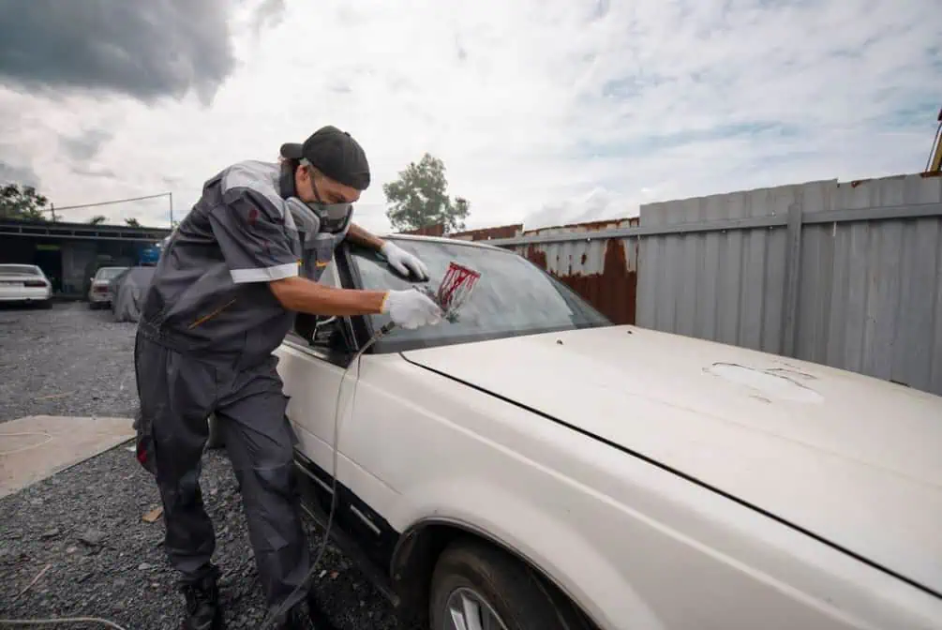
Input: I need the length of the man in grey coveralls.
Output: ~158 cm
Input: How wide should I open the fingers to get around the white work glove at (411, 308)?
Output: ~12 cm
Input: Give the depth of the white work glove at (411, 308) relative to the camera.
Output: ~169 cm
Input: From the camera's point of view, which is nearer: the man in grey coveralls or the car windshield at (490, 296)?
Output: The man in grey coveralls
